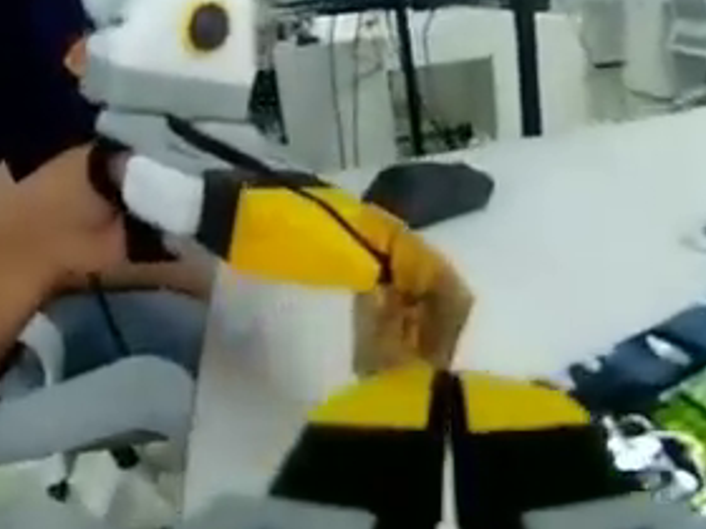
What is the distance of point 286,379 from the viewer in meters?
0.239

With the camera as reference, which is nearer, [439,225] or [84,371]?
[439,225]

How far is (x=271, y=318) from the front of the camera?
0.285 meters

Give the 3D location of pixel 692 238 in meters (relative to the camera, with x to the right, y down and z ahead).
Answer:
(0.202, -0.007, 0.274)

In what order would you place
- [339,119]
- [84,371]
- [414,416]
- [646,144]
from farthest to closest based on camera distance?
[339,119] → [84,371] → [646,144] → [414,416]

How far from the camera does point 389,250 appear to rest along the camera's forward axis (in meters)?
0.160

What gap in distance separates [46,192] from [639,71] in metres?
3.921

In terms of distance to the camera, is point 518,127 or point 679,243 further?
point 518,127

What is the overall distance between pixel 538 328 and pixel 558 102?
1.946m

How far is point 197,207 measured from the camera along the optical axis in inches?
6.72

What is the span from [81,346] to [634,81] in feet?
12.720

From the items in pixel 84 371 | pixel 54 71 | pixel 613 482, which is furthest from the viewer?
pixel 54 71

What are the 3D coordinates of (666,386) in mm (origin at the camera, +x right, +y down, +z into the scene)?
(118, 55, 179)

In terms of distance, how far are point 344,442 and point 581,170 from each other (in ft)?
1.251

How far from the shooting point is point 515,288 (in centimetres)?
27.3

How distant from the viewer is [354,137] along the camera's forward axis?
1.824 meters

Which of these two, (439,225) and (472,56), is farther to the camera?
(472,56)

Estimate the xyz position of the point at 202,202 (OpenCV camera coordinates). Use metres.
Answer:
(-0.050, -0.019, 0.170)

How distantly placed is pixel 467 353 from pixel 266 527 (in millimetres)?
180

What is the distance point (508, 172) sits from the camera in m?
0.424

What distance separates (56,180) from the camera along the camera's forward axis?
0.757 feet

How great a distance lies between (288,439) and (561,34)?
2.021 metres

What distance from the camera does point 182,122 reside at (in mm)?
221
